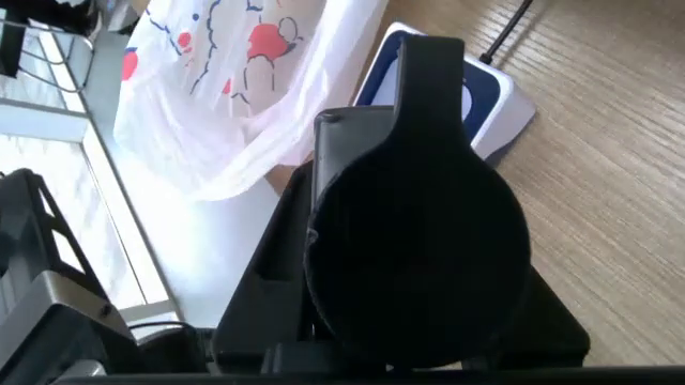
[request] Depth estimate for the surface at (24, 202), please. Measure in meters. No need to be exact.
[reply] That's 0.44 meters.
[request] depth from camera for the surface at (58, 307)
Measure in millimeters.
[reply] Somewhere near 368 millimeters.
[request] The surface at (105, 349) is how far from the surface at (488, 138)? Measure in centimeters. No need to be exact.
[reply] My estimate is 42 centimeters.
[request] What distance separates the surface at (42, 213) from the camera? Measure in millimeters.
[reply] About 444 millimeters from the camera.
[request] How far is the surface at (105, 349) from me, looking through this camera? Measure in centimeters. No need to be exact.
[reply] About 37 centimeters from the camera.
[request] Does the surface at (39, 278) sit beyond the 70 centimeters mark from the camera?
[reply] no
